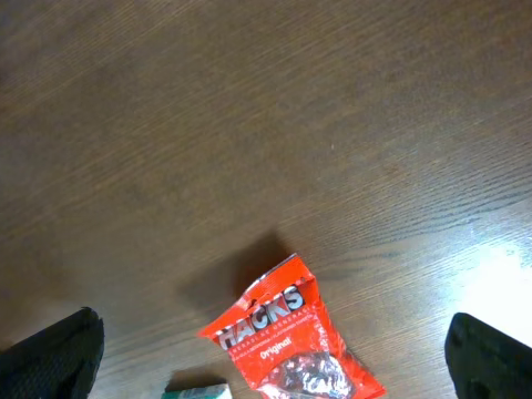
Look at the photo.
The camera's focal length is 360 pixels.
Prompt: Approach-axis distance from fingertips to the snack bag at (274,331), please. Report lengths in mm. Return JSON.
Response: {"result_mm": 165}

